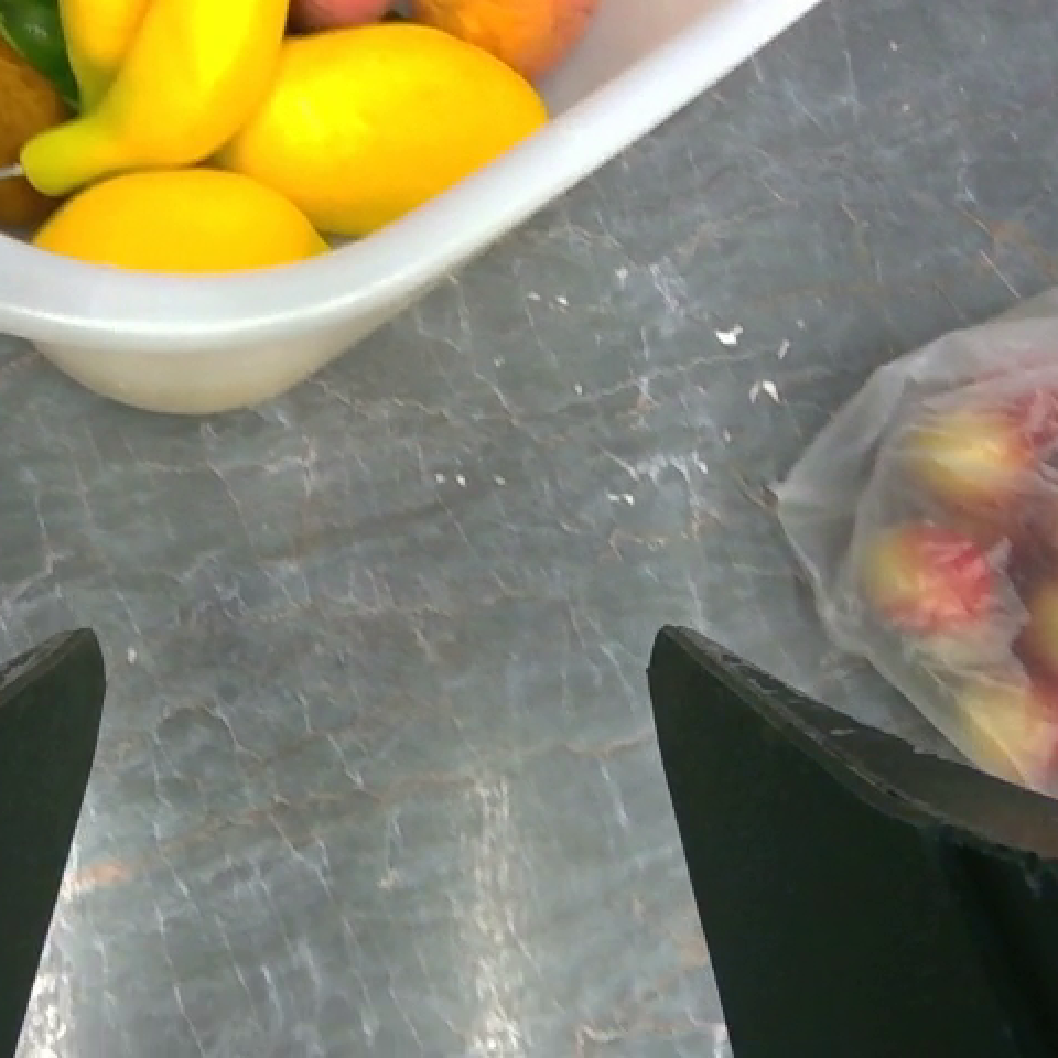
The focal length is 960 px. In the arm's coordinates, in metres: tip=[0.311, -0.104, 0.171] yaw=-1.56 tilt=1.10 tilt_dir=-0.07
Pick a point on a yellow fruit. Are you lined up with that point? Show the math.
Yellow fruit: pixel (175, 219)
Spot straight below the gripper: (295, 695)
Offset right in the picture ≈ -0.039 m
Offset up in the picture ≈ 0.120 m
Picture right, in the arm's axes = (cos(yaw), sin(yaw)) = (cos(-1.56), sin(-1.56)) = (0.011, -1.000)
Picture up, in the arm's axes = (-sin(yaw), cos(yaw)) = (1.000, 0.011)
Move = offset right × picture right + offset up × picture up = -0.039 × (0.011, -1.000) + 0.120 × (1.000, 0.011) = (0.120, 0.040) m
Target = tip + move = (0.311, -0.104) + (0.120, 0.040) = (0.431, -0.064) m
Length of the move = √(0.120² + 0.040²) = 0.126 m
Lined up (within 0.02 m)? 0.126 ≥ 0.02, so no
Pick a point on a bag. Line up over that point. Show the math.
Bag: pixel (1043, 494)
Spot straight below the gripper: (295, 695)
Offset right in the picture ≈ 0.223 m
Offset up in the picture ≈ 0.059 m
Picture right, in the arm's axes = (cos(yaw), sin(yaw)) = (cos(-1.56), sin(-1.56)) = (0.011, -1.000)
Picture up, in the arm's axes = (-sin(yaw), cos(yaw)) = (1.000, 0.011)
Move = offset right × picture right + offset up × picture up = 0.223 × (0.011, -1.000) + 0.059 × (1.000, 0.011) = (0.061, -0.222) m
Target = tip + move = (0.311, -0.104) + (0.061, -0.222) = (0.372, -0.326) m
Length of the move = √(0.061² + (-0.222)²) = 0.230 m
Lined up to begin with (within 0.02 m)? 0.230 ≥ 0.02, so no
